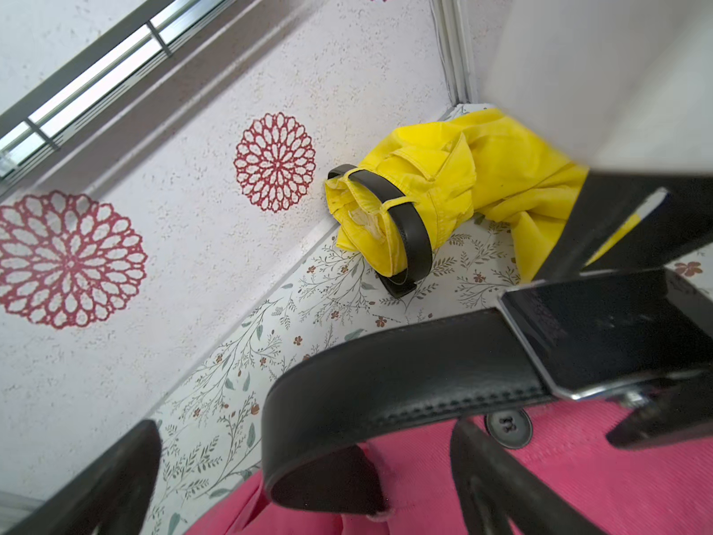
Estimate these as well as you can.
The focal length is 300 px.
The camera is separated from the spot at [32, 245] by 36 centimeters.
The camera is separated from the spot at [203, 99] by 43 centimeters.
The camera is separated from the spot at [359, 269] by 53 centimeters.
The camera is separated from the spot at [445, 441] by 17 centimeters.
